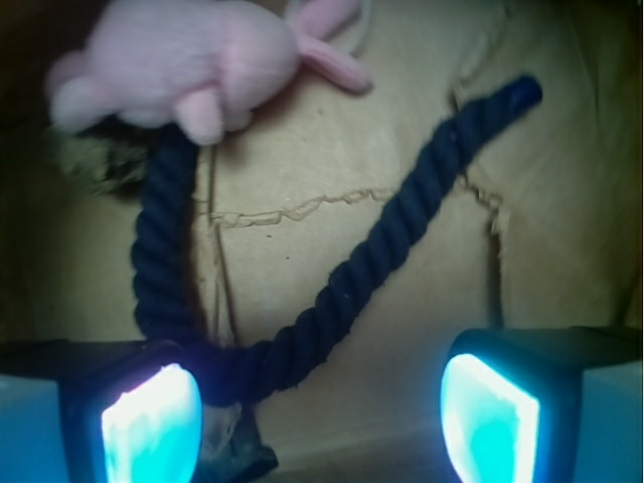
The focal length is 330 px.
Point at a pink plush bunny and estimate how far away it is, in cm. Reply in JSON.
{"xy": [181, 61], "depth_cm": 8.6}
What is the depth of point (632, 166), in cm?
11.0
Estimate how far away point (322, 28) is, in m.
0.12
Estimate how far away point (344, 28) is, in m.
0.12
